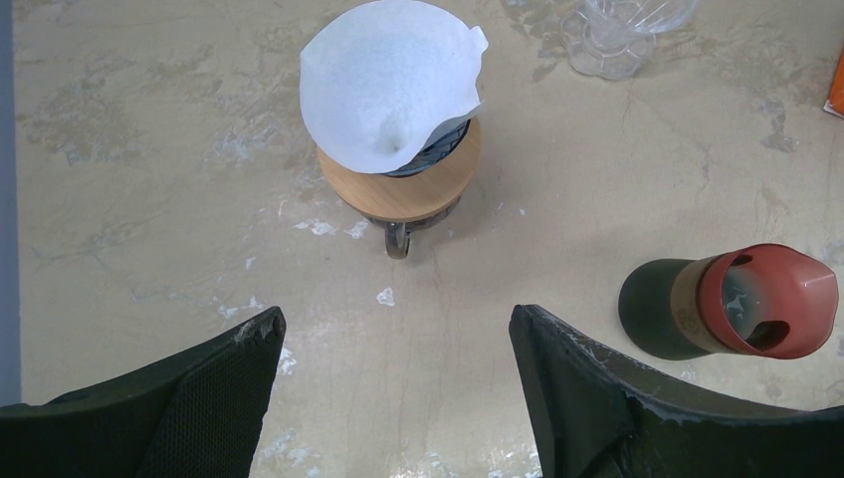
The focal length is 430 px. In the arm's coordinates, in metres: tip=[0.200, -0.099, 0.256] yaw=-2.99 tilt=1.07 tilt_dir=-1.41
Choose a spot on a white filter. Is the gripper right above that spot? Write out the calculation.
White filter: at (391, 60)
Spot straight below the gripper: (423, 334)
Error right in the image ≈ -0.017 m
Error up in the image ≈ 0.166 m
Image right, in the arm's axes = (cos(yaw), sin(yaw)) = (cos(-2.99), sin(-2.99)) = (-0.989, -0.151)
Image up, in the arm's axes = (-sin(yaw), cos(yaw)) = (0.151, -0.989)
Move = error right × image right + error up × image up = -0.017 × (-0.989, -0.151) + 0.166 × (0.151, -0.989) = (0.042, -0.162) m
Target = tip + move = (0.200, -0.099) + (0.042, -0.162) = (0.242, -0.261) m
Length of the move = √(0.042² + (-0.162)²) = 0.167 m
Lined up (within 0.02 m)? 0.167 ≥ 0.02, so no
